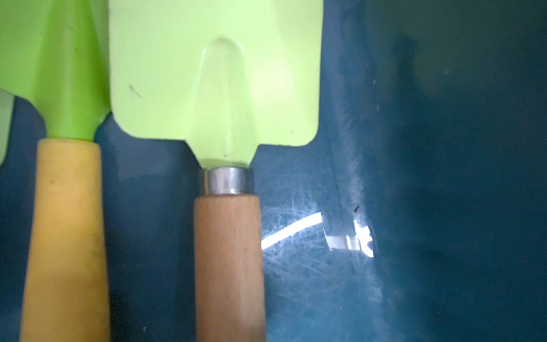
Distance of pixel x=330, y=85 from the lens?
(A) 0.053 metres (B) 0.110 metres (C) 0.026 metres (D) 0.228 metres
B

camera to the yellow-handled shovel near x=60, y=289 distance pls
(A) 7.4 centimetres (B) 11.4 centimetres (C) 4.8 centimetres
A

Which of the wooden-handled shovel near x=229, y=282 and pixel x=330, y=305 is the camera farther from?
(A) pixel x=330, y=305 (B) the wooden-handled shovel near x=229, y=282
A

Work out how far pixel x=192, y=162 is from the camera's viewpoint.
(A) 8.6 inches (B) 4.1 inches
B

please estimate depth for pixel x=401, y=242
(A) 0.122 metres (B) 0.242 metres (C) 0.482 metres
A

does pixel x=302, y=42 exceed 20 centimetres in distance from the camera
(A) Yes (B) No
B

